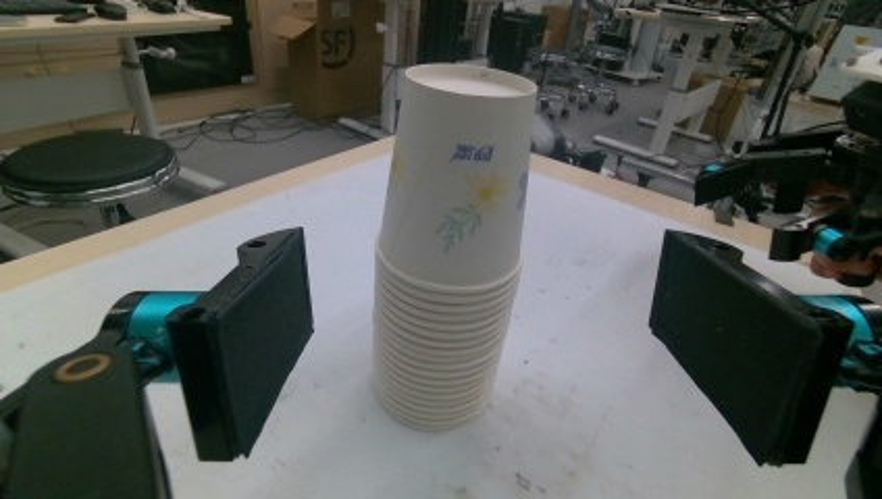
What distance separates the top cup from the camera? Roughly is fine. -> 0.2 meters
